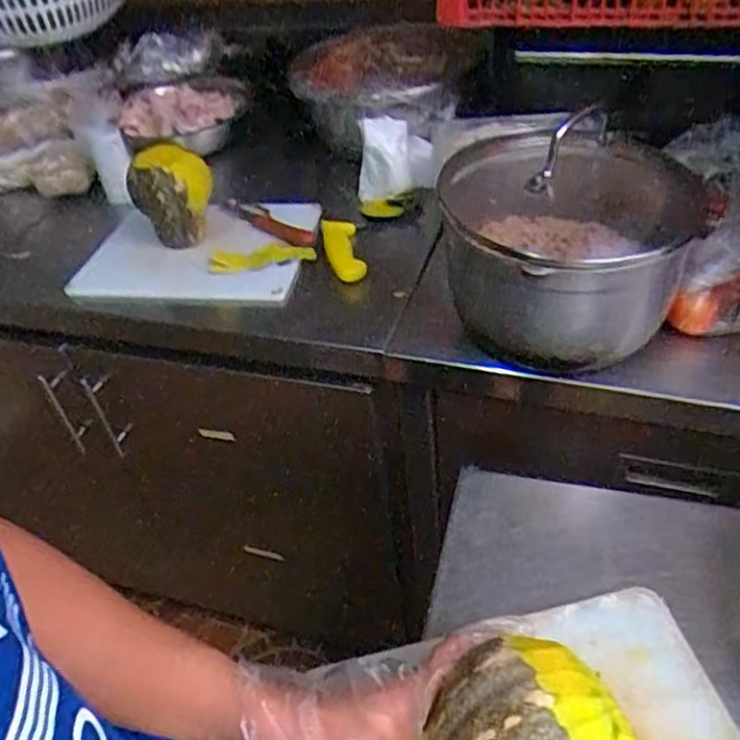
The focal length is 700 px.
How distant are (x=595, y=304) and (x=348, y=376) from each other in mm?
277

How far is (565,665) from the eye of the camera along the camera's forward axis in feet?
1.161

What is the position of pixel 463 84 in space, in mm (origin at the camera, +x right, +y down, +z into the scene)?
(133, -406, 988)

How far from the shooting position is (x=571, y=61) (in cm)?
81.8

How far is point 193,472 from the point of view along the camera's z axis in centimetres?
91.8

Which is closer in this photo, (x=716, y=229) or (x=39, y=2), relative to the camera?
(x=716, y=229)

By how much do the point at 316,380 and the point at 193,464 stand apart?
0.832 ft

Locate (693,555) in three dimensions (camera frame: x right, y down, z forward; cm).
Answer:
(24.0, 13.8, 51.6)

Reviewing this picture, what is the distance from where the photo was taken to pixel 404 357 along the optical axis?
697 millimetres

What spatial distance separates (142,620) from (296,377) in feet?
1.366

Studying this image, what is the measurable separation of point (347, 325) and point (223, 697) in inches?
17.85

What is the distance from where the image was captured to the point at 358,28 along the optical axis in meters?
1.011

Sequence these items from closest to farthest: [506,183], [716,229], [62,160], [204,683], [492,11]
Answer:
[204,683] → [716,229] → [506,183] → [492,11] → [62,160]

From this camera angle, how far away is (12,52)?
96.0 centimetres

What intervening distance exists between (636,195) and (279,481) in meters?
0.537

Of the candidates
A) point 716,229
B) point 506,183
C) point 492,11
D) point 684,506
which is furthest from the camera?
point 492,11

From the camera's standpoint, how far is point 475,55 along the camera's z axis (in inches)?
36.10

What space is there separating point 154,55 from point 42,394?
0.544 m

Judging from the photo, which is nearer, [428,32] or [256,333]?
[256,333]

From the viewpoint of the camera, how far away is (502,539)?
54.6 centimetres

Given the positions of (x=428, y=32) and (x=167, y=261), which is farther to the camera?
(x=428, y=32)

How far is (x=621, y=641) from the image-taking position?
0.453 metres

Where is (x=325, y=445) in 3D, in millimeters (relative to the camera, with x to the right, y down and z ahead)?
(-54, 91, 836)
